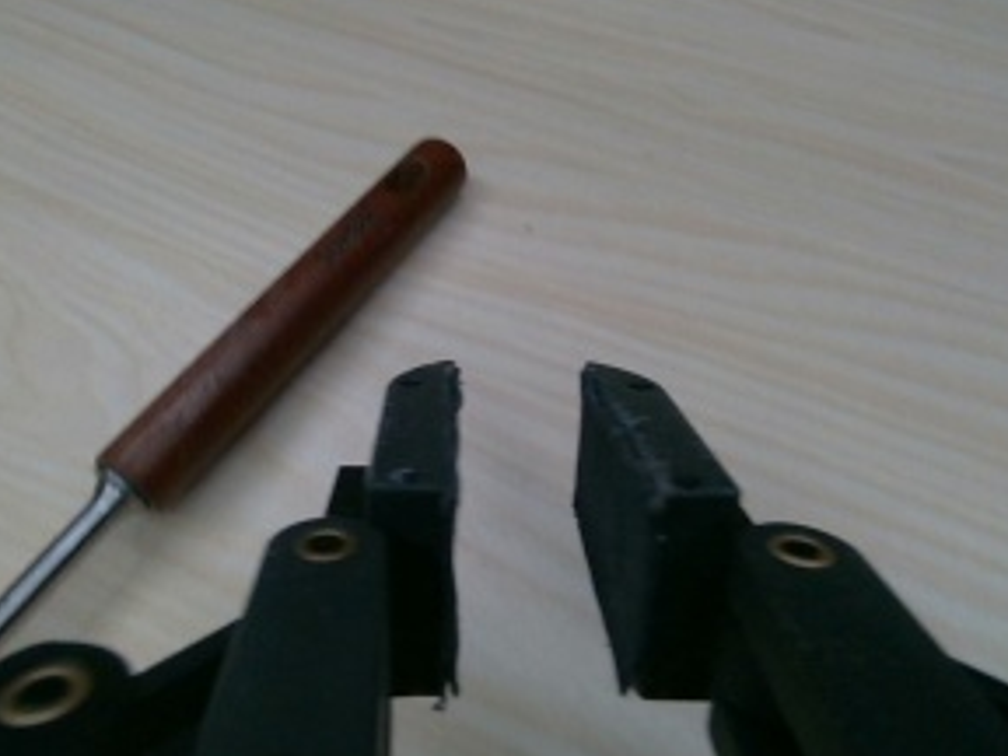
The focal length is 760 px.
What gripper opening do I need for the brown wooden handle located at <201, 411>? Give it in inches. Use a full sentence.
The real-world width of the brown wooden handle located at <201, 411> is close to 0.7 in.
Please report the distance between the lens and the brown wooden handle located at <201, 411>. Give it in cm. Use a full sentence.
The camera is separated from the brown wooden handle located at <201, 411> by 16.3 cm.
